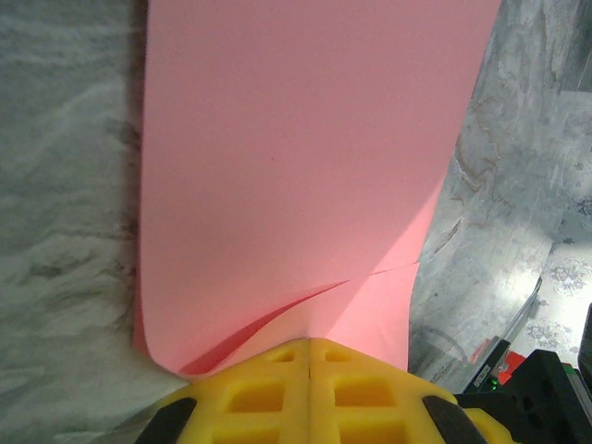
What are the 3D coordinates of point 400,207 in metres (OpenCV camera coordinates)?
(0.029, -0.004, 0.107)

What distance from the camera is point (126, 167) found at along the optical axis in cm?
4.6

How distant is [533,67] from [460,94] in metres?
0.081

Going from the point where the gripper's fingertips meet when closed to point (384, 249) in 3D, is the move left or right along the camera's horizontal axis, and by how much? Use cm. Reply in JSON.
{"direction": "right", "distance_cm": 2.4}

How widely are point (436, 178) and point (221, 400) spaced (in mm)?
94

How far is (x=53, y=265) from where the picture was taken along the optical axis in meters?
0.043

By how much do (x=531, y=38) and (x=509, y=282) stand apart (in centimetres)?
24.0

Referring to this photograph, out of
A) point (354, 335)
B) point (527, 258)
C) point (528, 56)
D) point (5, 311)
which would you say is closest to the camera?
point (5, 311)

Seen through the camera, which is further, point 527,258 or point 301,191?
point 527,258

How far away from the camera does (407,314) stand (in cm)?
14.0

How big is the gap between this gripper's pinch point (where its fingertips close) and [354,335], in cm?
2.4

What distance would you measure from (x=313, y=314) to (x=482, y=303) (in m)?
0.220

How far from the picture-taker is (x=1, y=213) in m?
0.038

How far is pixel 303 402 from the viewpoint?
0.061 metres

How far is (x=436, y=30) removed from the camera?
0.293 feet

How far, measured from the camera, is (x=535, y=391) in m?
0.154

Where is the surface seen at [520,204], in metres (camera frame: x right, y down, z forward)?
(0.151, -0.012, 0.248)

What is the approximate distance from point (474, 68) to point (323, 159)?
0.243 feet

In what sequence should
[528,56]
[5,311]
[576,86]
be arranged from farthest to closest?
1. [576,86]
2. [528,56]
3. [5,311]

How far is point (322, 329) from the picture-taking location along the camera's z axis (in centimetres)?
9.6

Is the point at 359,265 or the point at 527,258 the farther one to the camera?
the point at 527,258

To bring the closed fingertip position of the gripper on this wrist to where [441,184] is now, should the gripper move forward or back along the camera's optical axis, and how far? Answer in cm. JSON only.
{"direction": "forward", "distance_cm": 3.3}

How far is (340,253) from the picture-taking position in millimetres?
91

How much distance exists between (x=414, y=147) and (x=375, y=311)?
5.3 centimetres

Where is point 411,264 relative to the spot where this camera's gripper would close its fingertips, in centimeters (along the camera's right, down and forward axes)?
(3.8, -2.0, 3.6)

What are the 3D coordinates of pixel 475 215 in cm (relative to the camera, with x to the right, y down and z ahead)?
(8.4, -0.4, 17.4)

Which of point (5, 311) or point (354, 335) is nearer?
point (5, 311)
